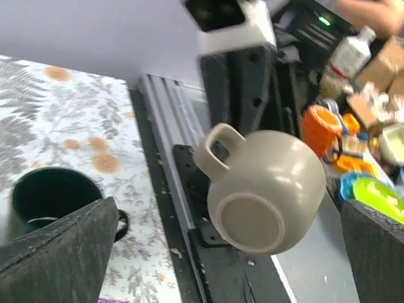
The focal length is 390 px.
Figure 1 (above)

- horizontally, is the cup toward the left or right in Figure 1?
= right
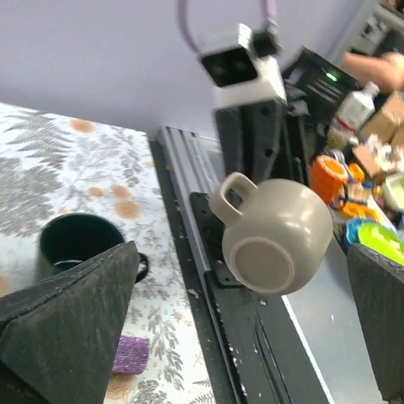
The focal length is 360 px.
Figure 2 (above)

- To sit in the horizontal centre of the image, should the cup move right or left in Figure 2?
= left
